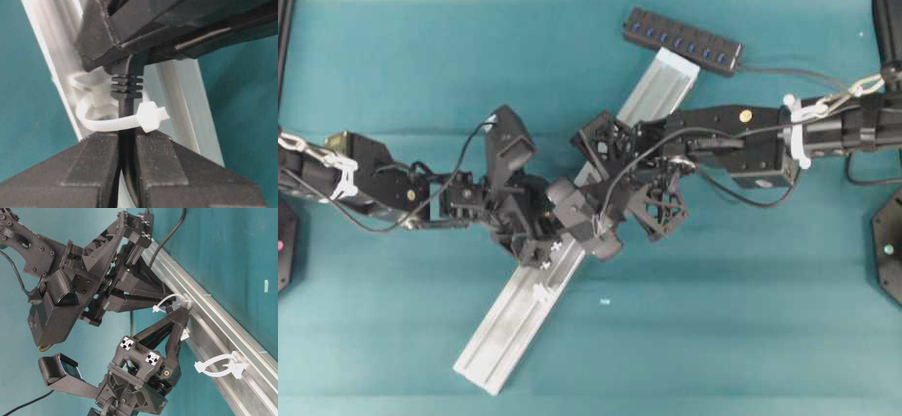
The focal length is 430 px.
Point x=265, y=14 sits 105 mm from the camera.
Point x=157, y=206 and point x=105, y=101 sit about 89 mm from each other.
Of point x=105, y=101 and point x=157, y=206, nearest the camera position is point x=157, y=206.
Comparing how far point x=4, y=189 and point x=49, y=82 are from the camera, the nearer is point x=4, y=189.
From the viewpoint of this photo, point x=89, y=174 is 97 mm away.
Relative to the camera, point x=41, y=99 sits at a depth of 197 mm.
